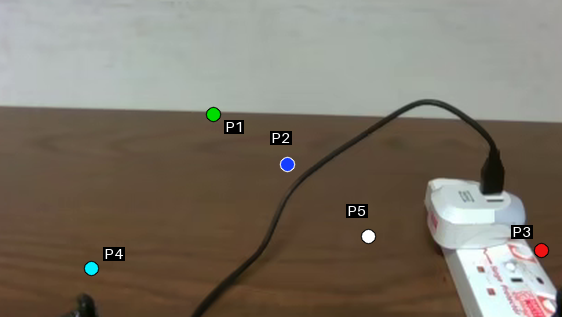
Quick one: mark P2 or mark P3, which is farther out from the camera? mark P2
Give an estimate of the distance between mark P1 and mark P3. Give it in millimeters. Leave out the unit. 436
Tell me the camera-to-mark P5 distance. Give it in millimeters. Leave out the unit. 383
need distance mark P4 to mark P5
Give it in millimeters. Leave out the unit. 228
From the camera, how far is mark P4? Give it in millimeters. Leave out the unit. 363
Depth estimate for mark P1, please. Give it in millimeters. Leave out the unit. 631
